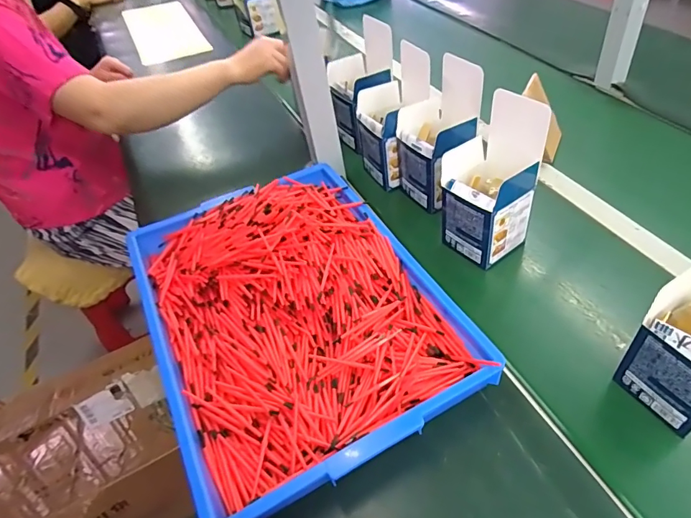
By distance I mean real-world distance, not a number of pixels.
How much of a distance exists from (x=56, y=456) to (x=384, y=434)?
0.725m

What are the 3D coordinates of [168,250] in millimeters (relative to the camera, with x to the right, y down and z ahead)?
(-224, -7, 611)

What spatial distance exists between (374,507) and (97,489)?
71.1 centimetres

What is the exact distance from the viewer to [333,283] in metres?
0.502

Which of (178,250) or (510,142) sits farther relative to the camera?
(178,250)

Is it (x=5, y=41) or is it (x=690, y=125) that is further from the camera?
(x=5, y=41)

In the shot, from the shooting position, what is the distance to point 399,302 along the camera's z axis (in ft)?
1.583

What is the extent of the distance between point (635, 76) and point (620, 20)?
0.358 feet

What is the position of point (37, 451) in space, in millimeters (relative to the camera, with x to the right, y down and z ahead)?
(-516, 331, 802)

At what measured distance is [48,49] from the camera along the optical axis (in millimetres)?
797

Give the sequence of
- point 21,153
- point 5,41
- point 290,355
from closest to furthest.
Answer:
point 290,355, point 5,41, point 21,153

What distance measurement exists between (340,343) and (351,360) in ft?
0.078

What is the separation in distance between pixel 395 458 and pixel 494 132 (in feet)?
1.299

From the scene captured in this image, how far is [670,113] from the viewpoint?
75.3 centimetres

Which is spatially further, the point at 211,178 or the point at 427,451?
the point at 211,178

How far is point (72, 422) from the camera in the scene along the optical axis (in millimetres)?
825

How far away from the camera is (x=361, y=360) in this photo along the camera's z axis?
1.489 ft

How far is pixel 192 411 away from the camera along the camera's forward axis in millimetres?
426

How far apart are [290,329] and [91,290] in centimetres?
91.6

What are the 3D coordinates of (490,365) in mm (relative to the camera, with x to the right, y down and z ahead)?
(133, 99, 385)

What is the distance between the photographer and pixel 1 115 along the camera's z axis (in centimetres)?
94.1

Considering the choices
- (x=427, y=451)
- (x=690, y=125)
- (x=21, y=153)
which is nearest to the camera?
(x=427, y=451)

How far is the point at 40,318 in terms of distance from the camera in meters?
1.646
